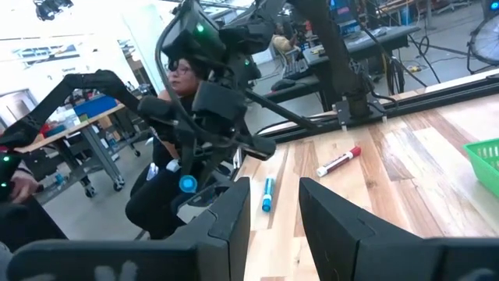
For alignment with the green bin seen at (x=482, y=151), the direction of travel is right.
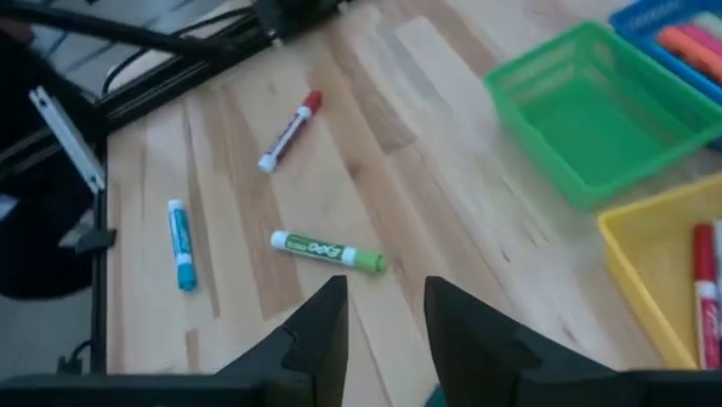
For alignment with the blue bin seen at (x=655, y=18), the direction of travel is right.
